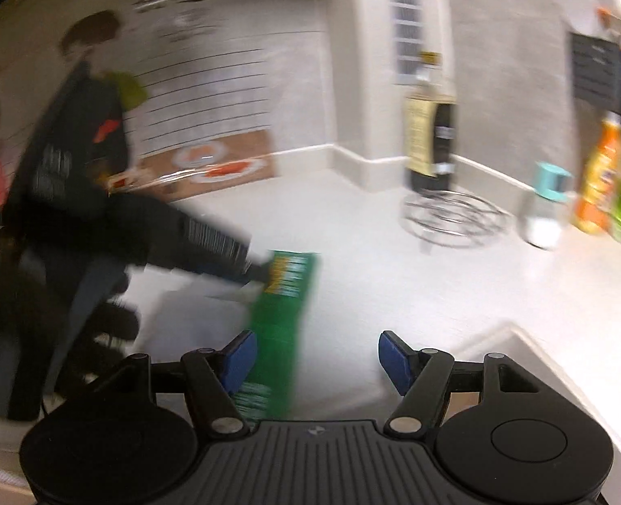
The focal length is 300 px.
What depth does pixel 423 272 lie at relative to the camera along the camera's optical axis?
1.157ft

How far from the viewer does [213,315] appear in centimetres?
32.0

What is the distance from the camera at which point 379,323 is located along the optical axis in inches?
11.35

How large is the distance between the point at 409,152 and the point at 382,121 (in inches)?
3.05

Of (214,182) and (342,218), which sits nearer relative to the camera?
(342,218)

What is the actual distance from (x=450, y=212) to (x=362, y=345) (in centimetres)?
32.3

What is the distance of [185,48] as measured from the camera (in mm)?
504

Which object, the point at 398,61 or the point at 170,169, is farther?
the point at 170,169

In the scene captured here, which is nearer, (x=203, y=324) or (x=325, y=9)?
(x=203, y=324)

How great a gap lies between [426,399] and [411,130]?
1.727ft

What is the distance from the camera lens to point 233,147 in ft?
2.125

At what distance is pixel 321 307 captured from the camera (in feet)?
1.045

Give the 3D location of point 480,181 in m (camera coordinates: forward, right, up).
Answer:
(0.499, 0.319, 0.137)

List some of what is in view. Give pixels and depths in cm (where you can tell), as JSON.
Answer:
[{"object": "orange bottle", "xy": [601, 175]}, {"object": "teal lid", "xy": [551, 180], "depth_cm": 30.8}]

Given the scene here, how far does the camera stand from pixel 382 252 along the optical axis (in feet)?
1.303

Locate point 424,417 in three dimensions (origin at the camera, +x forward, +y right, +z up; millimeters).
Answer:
(57, 25, -36)

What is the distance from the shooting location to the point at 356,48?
0.464m

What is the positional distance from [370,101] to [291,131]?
0.229m
